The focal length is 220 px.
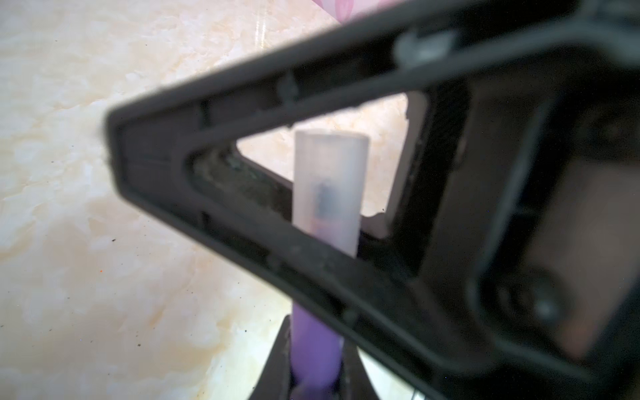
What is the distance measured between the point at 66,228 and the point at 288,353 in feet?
0.859

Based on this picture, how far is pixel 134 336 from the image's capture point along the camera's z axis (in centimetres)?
18.7

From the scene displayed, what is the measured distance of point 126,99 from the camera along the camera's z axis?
28.5cm

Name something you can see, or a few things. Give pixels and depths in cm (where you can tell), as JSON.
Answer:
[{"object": "clear pen cap", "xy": [329, 180]}, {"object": "purple pen", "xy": [313, 332], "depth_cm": 5.9}]

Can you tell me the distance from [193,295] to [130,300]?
0.164ft

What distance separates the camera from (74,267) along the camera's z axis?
7.72 inches

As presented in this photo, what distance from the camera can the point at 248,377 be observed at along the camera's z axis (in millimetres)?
196

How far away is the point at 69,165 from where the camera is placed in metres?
0.231

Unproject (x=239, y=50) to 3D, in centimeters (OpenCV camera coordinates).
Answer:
(-12.4, -24.3, 39.0)

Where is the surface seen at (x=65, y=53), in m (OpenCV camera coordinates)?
(-0.318, -0.177, 0.290)

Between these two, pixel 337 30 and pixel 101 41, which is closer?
pixel 337 30

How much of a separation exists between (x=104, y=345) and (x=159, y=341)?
0.126 feet

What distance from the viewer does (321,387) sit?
0.197ft

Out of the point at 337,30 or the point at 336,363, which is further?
the point at 336,363

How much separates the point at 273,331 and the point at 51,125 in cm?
31.6

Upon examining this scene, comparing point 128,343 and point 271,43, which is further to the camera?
point 271,43

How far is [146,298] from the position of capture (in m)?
0.201

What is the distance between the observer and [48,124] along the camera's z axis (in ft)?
0.800
